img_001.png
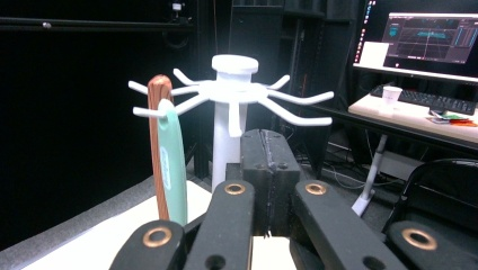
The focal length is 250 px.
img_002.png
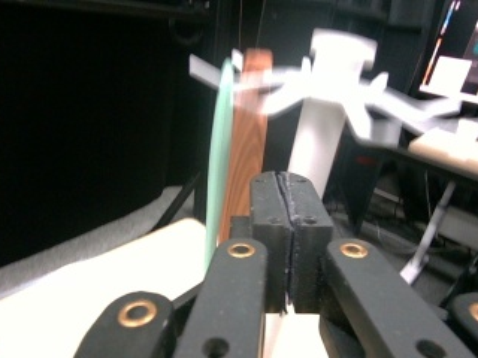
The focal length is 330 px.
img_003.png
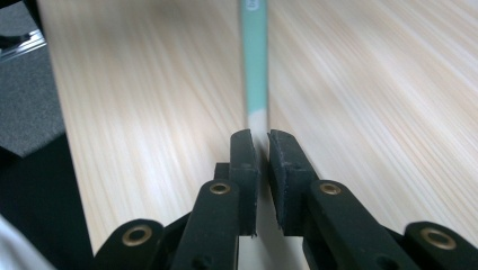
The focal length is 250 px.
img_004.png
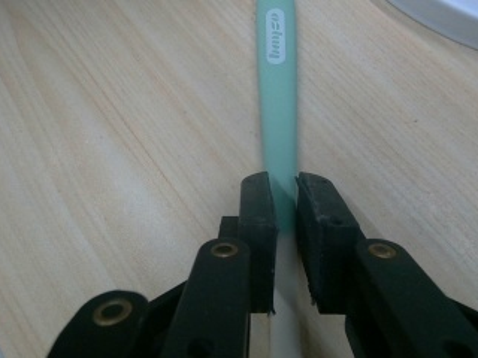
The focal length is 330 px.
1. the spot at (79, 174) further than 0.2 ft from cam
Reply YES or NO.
YES
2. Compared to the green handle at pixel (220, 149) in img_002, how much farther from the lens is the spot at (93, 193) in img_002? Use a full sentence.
Along the optical axis, the spot at (93, 193) in img_002 is offset behind the green handle at pixel (220, 149) in img_002 by 4.1 ft.
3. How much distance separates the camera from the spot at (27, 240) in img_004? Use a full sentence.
The z-distance from the camera to the spot at (27, 240) in img_004 is 0.4 ft.
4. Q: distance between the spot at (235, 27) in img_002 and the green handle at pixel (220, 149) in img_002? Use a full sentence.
Going straight from the spot at (235, 27) in img_002 to the green handle at pixel (220, 149) in img_002 covers 4.5 ft.
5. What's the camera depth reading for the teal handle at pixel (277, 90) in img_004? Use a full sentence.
The camera is separated from the teal handle at pixel (277, 90) in img_004 by 0.4 ft.
